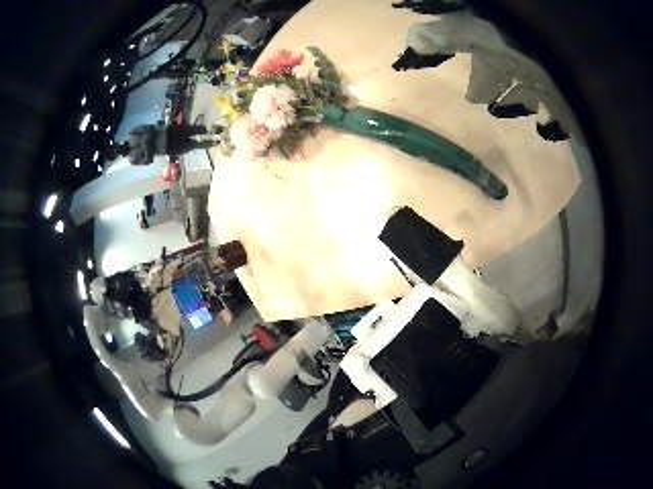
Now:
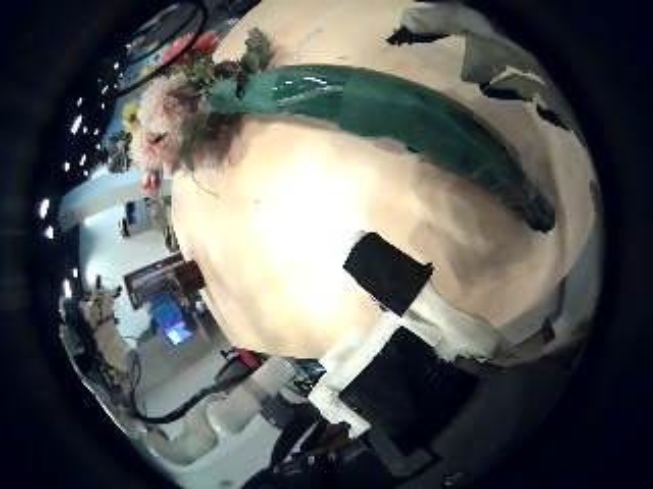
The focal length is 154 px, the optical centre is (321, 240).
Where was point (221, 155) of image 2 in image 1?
[293, 150]
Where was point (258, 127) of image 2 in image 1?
[331, 134]
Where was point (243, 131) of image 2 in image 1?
[318, 135]
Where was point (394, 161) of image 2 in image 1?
[422, 166]
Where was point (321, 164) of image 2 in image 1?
[380, 164]
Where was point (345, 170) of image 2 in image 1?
[395, 168]
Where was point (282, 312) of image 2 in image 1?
[338, 268]
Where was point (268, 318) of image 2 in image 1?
[321, 277]
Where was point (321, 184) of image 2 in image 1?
[380, 175]
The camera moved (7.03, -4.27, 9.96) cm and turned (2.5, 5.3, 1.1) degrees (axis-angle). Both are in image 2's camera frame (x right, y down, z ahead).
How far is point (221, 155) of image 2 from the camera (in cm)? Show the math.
In image 1: (293, 150)
Lens distortion: too large to triangulate
Estimated depth ≈ 21.1 cm
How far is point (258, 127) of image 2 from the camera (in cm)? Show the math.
In image 1: (331, 134)
Lens distortion: too large to triangulate
Estimated depth ≈ 15.5 cm
